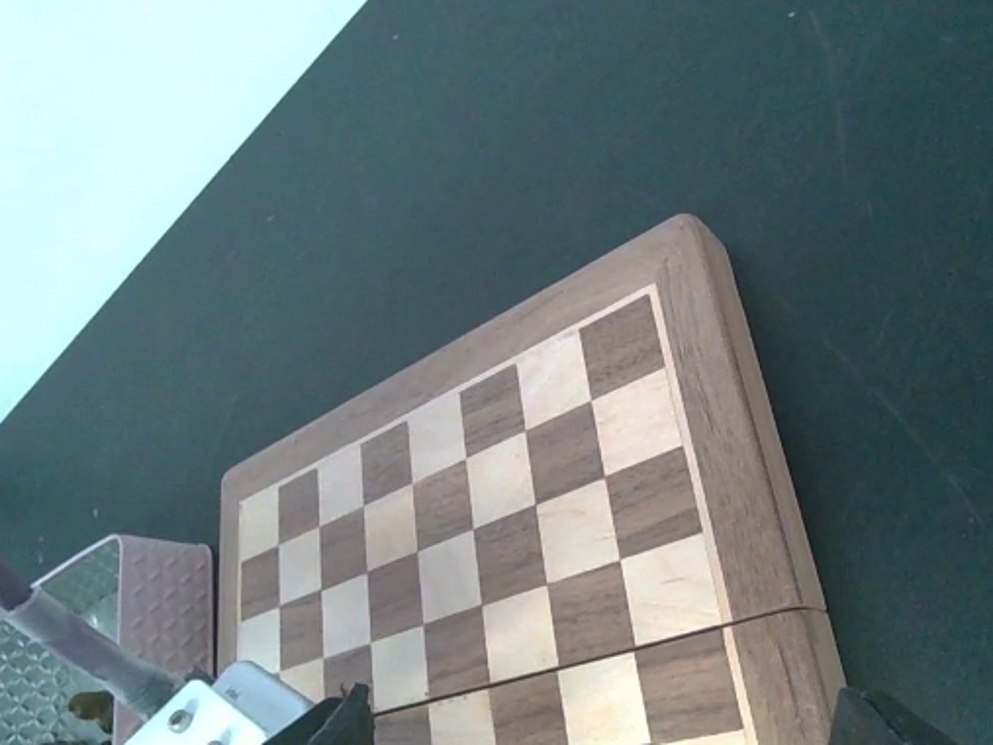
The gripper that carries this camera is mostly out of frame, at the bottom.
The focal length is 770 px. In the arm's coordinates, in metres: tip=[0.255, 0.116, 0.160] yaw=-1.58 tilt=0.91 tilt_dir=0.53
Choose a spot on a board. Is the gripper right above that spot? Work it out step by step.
Board: pixel (535, 542)
Where the gripper would land: (899, 715)
Gap right in the image ≈ -0.112 m
Gap up in the image ≈ 0.059 m
Image right, in the arm's axes = (cos(yaw), sin(yaw)) = (cos(-1.58), sin(-1.58)) = (-0.009, -1.000)
Image up, in the arm's axes = (-sin(yaw), cos(yaw)) = (1.000, -0.009)
Move = gap right * image right + gap up * image up = -0.112 * (-0.009, -1.000) + 0.059 * (1.000, -0.009) = (0.060, 0.111) m
New position = tip + move = (0.255, 0.116) + (0.060, 0.111) = (0.315, 0.227) m
Distance to move = sqrt(0.060^2 + 0.111^2) = 0.126 m
Lined up (within 0.02 m)? 0.126 >= 0.02, so no
